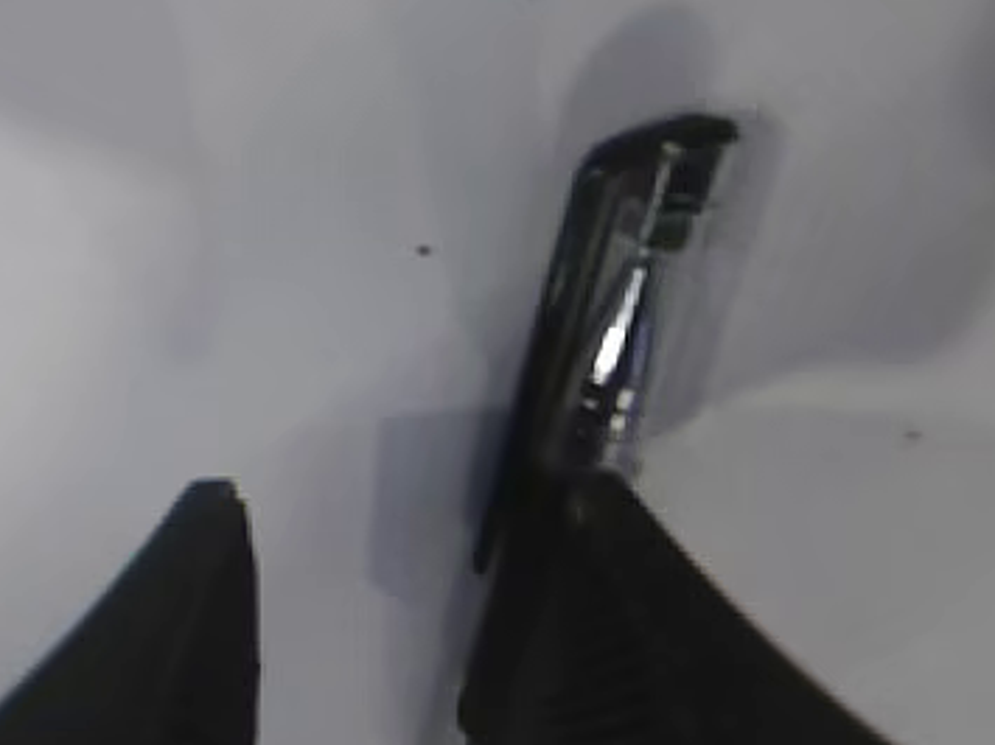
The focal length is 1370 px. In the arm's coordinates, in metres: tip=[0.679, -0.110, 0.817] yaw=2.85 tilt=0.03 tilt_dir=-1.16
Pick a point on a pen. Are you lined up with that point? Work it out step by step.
Pen: at (601, 362)
Where the gripper would land: (390, 393)
Error right in the image ≈ 0.021 m
Error up in the image ≈ 0.007 m
Image right, in the arm's axes = (cos(yaw), sin(yaw)) = (cos(2.85), sin(2.85)) = (-0.958, 0.287)
Image up, in the arm's axes = (-sin(yaw), cos(yaw)) = (-0.287, -0.958)
Move = error right · image right + error up · image up = 0.021 · (-0.958, 0.287) + 0.007 · (-0.287, -0.958) = (-0.022, -0.001) m
New position = tip + move = (0.679, -0.110) + (-0.022, -0.001) = (0.657, -0.111) m
Length of the move = √((-0.022)² + (-0.001)²) = 0.022 m
Lined up (within 0.02 m)? 0.022 ≥ 0.02, so no
